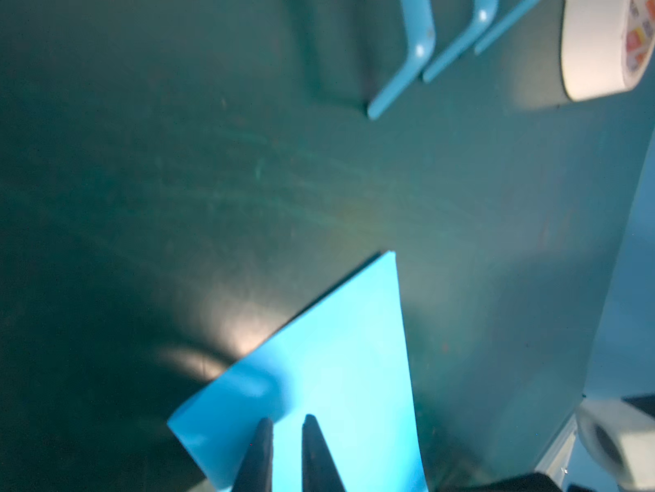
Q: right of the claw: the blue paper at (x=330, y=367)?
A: Yes.
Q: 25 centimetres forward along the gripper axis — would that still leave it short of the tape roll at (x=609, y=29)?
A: No.
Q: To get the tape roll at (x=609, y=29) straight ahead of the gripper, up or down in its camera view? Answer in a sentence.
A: Pointing the TCP at the tape roll at (x=609, y=29) means moving it in the image up.
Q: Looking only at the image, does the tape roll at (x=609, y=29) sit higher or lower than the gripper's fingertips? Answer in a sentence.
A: In the image, the tape roll at (x=609, y=29) appears higher than the gripper's fingertips.
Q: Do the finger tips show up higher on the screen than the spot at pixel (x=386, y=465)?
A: Yes.
